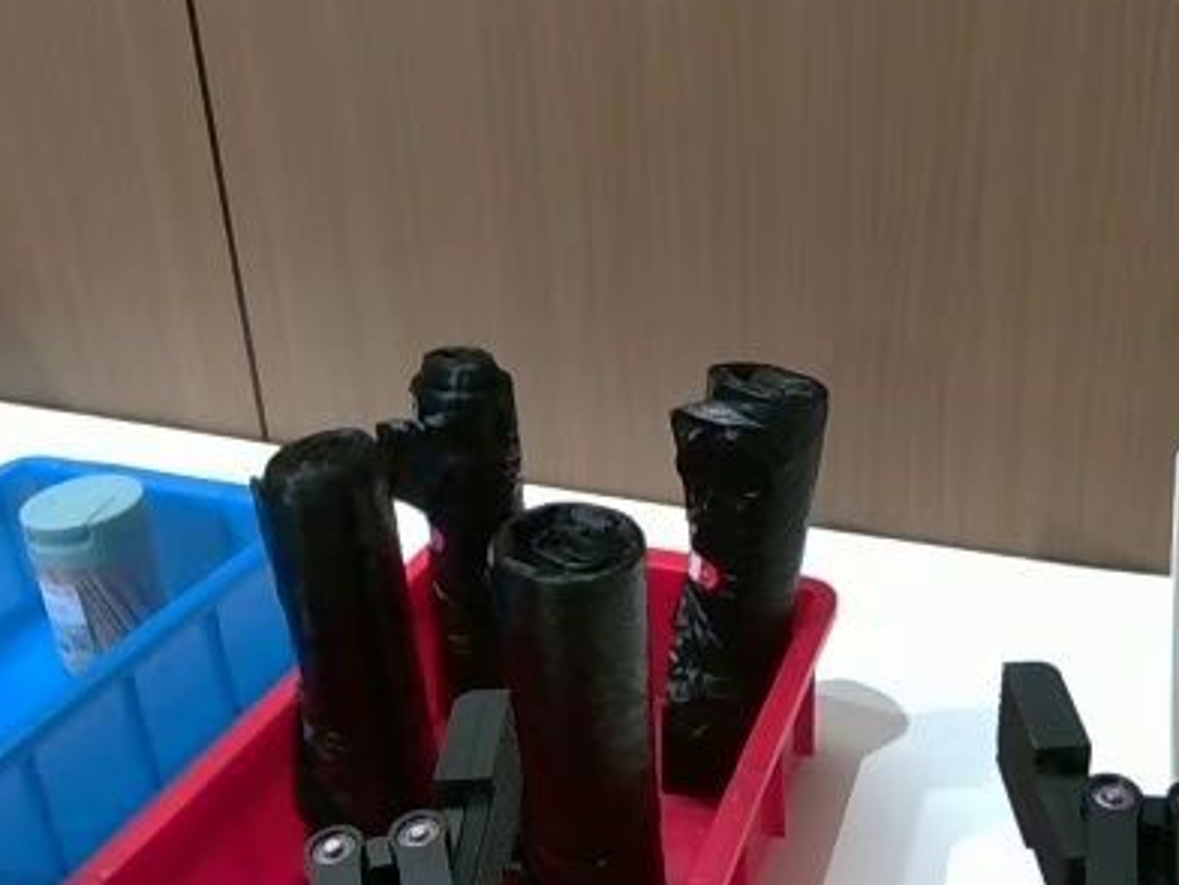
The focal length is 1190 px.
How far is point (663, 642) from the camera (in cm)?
50.3
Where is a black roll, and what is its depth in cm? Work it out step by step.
Location: (365, 748)
Endpoints: (292, 640), (409, 624)
Span in the image = √((409 - 292)² + (640 - 624)²) = 118 px
Physical span ≈ 3.7 cm
Distance from the camera = focal length · physical span / span in the image = 1190 · 3.7 / 118 = 37.3 cm
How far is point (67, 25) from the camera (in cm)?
70.5
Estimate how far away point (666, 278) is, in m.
0.642
